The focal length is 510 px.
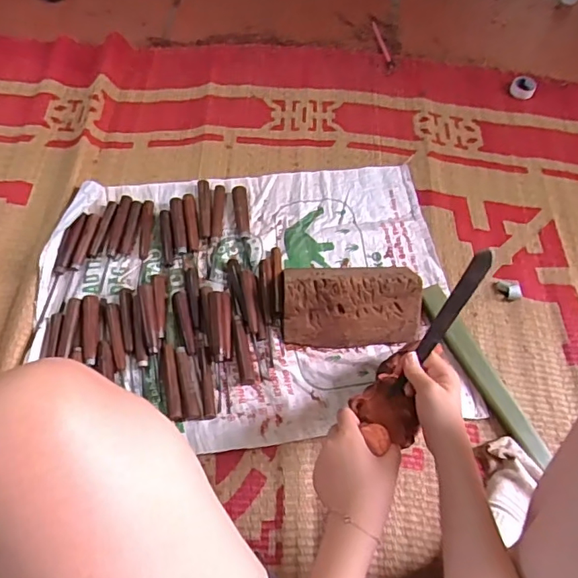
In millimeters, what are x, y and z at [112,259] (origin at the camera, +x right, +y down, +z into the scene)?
(-289, -49, 834)

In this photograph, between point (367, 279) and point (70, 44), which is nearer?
point (367, 279)

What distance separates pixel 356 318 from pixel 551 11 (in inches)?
34.99

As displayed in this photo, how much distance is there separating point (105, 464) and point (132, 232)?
58.8 centimetres

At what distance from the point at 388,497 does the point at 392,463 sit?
0.144 feet

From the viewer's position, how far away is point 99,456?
31.9cm

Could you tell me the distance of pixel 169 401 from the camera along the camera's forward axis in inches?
28.13

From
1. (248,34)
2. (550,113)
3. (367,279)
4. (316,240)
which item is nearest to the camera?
(367,279)

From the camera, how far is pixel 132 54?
105.3 centimetres

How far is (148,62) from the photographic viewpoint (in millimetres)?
1051

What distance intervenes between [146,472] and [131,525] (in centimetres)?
3.2

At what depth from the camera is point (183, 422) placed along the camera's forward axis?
0.713 m

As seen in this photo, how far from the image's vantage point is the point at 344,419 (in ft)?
1.718

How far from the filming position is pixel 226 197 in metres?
0.895

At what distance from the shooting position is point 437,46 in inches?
42.66

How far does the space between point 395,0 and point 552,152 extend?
19.40 inches

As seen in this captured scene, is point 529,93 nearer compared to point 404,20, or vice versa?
point 529,93

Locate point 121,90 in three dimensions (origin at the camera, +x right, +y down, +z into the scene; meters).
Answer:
(-0.332, -0.393, 1.008)

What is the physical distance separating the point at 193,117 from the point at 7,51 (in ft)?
1.368

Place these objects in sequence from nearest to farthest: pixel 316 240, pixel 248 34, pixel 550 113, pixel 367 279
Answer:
pixel 367 279, pixel 316 240, pixel 550 113, pixel 248 34

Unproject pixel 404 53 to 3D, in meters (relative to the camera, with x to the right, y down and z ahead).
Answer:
(0.245, -0.499, 1.078)

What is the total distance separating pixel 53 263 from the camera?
79.9 cm
